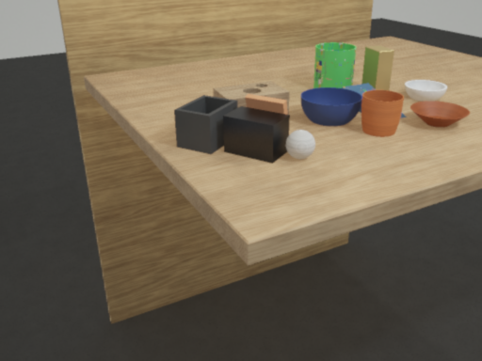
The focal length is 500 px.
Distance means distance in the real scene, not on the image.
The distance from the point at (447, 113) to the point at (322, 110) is 216 mm.
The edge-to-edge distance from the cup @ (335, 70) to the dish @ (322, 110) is 93 mm.
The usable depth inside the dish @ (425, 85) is 20 mm.
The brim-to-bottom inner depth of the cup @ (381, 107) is 54 mm.
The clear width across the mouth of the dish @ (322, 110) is 95 mm.
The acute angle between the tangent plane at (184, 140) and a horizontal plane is 90 degrees.
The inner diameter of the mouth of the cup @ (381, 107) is 58 mm.
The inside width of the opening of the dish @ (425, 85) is 66 mm.
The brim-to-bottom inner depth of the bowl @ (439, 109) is 19 mm.
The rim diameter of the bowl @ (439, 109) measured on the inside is 86 mm.
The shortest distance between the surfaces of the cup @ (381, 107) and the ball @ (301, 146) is 117 mm.
